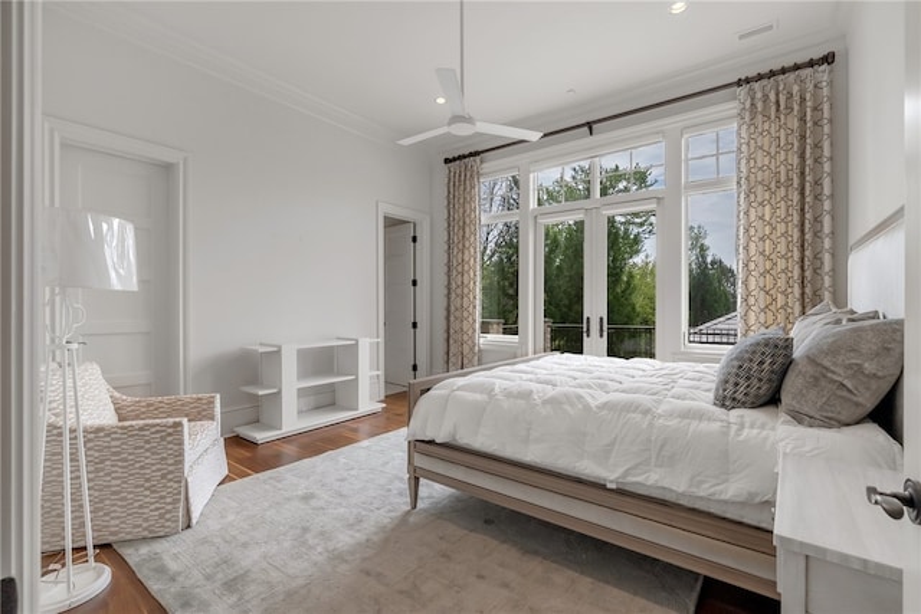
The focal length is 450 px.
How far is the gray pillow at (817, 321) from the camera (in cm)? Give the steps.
Edges: (793, 349), (854, 310)
True size ≈ 34.7 cm
Size in pixels = √((854 − 793)² + (349 − 310)²) = 72 px
Depth = focal length × true size ÷ size in pixels = 450 × 34.7 ÷ 72 = 216.9 cm
